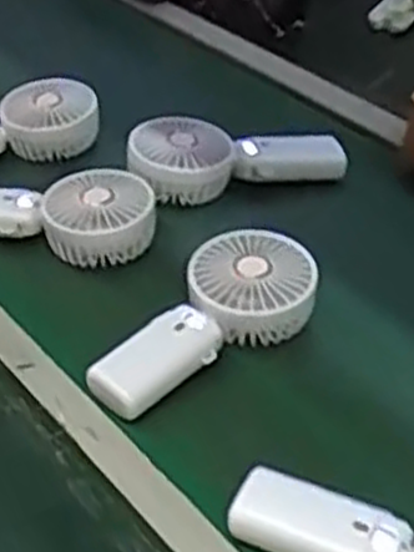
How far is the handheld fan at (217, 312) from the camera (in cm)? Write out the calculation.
Edge pixels: (85, 378), (315, 259)
Physical span ~ 17.8 cm
Apparent span = sqrt((315 - 85)**2 + (378 - 259)**2) = 259 px
Focal length ~ 920 px
Distance from the camera = focal length * physical span / apparent span = 920 * 17.8 / 259 = 63.2 cm
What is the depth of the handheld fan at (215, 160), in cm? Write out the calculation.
Edge pixels: (126, 161), (347, 161)
Physical span ~ 19.1 cm
Apparent span = 347 - 126 = 221 px
Distance from the camera = focal length * physical span / apparent span = 920 * 19.1 / 221 = 79.5 cm
